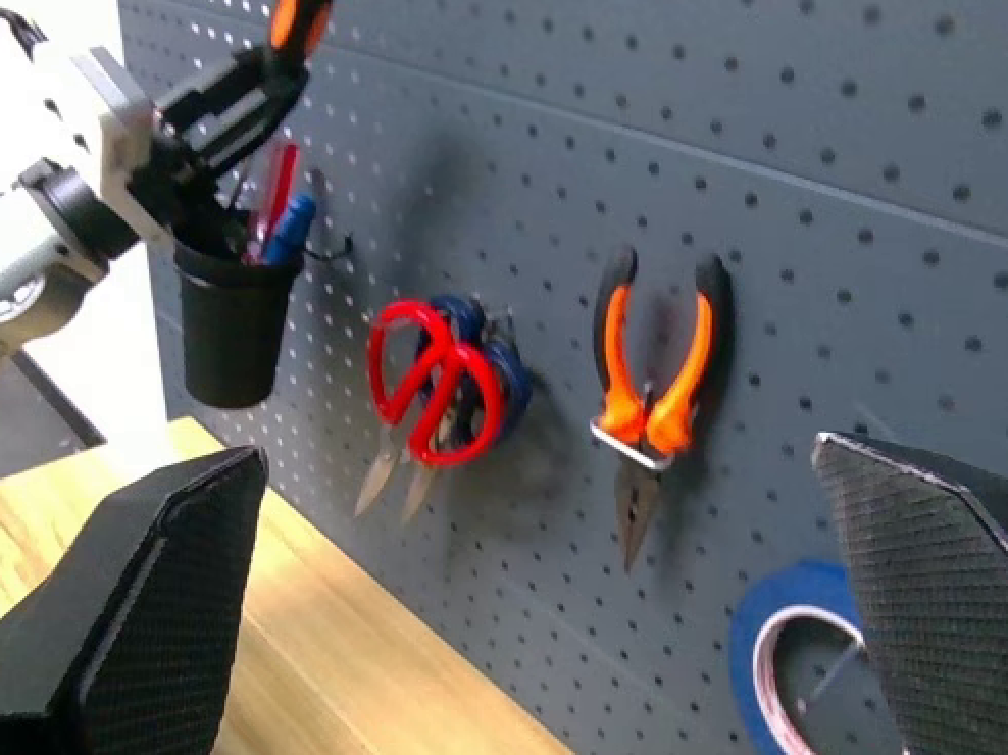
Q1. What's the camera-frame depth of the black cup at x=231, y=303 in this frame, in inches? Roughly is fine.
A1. About 19 inches from the camera.

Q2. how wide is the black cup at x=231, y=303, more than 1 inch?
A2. Yes.

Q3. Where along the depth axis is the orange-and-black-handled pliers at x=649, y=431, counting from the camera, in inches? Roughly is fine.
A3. It's about 14 inches away.

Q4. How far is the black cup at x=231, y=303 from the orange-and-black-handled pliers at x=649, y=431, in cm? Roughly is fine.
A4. I'd say 26 centimetres.

